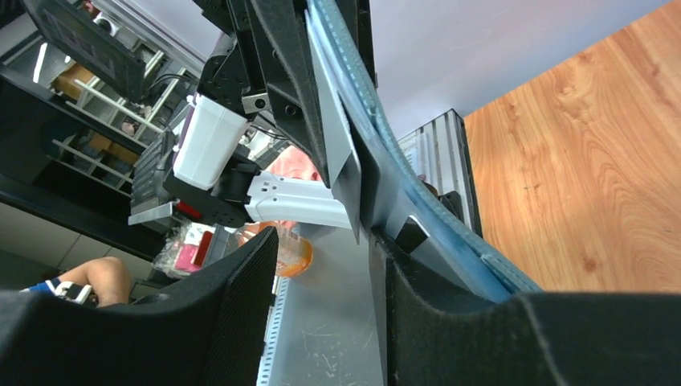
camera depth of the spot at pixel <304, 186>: 47.9 cm
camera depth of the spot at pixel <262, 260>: 11.6 cm
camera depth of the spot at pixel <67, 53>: 69.3 cm
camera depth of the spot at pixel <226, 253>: 358.6 cm
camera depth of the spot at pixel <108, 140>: 415.2 cm
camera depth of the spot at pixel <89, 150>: 413.2 cm
